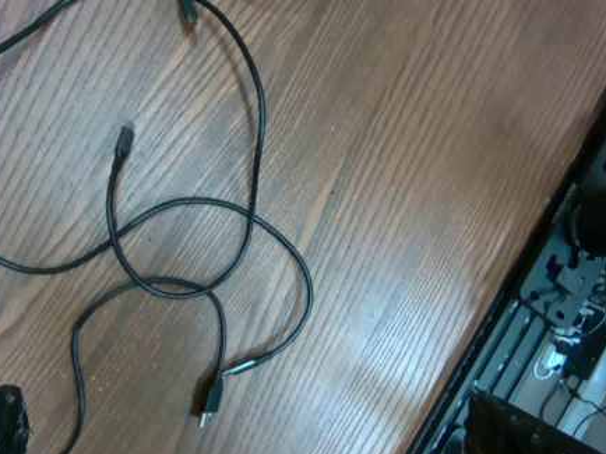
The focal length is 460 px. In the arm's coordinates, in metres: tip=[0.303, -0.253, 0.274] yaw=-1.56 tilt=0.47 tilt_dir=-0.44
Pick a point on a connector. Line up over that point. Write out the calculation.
Connector: pixel (212, 403)
Where the gripper would land: (176, 280)
Gap right in the picture ≈ 0.029 m
Gap up in the picture ≈ -0.100 m
Picture right, in the arm's axes = (cos(yaw), sin(yaw)) = (cos(-1.56), sin(-1.56)) = (0.011, -1.000)
Picture up, in the arm's axes = (-sin(yaw), cos(yaw)) = (1.000, 0.011)
Move = gap right × picture right + gap up × picture up = 0.029 × (0.011, -1.000) + (-0.100) × (1.000, 0.011) = (-0.100, -0.030) m
Target = tip + move = (0.303, -0.253) + (-0.100, -0.030) = (0.203, -0.283) m
Distance to move = √((-0.100)² + (-0.030)²) = 0.104 m
Lined up to begin with (within 0.02 m)? 0.104 ≥ 0.02, so no
